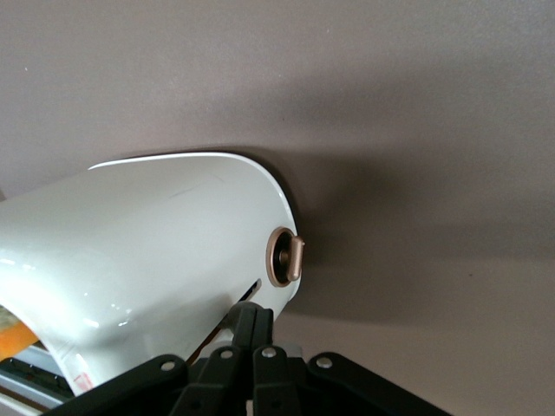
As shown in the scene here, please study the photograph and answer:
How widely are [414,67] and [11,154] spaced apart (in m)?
0.439

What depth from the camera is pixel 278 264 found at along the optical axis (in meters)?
0.213

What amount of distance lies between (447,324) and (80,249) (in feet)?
0.769

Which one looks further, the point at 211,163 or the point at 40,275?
the point at 211,163

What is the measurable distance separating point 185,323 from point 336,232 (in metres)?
0.135

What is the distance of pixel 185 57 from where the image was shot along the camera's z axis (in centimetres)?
24.1

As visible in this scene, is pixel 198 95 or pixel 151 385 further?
pixel 198 95

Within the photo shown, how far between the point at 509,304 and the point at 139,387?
8.74 inches

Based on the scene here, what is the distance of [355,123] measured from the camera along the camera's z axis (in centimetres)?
20.9

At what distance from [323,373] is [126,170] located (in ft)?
0.648

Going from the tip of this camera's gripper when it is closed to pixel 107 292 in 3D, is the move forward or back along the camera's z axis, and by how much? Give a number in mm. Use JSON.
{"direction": "back", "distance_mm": 29}

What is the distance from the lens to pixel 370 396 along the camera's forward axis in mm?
87

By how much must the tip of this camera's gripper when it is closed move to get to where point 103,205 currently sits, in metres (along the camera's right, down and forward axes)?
(-0.077, -0.055, 0.008)

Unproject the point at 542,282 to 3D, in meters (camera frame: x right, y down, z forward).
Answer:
(0.157, 0.045, 0.199)

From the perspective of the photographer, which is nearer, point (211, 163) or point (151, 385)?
point (151, 385)

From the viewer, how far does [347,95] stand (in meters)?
0.204

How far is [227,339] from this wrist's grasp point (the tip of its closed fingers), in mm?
18

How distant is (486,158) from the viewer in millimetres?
186

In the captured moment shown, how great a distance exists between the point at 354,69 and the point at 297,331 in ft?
0.732

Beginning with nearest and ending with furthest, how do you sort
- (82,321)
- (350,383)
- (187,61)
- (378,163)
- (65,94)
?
1. (350,383)
2. (82,321)
3. (378,163)
4. (187,61)
5. (65,94)

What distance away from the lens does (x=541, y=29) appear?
0.156 metres

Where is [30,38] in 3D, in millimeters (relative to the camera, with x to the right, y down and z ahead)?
(-227, -154, 300)

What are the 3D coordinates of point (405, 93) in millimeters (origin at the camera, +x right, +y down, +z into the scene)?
(71, -66, 190)

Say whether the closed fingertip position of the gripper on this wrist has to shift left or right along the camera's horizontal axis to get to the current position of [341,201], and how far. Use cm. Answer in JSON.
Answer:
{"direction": "right", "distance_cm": 5.2}

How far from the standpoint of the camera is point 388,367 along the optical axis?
0.901ft

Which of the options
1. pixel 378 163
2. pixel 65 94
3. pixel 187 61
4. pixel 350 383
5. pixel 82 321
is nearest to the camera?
pixel 350 383

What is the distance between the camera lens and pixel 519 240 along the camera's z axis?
195 mm
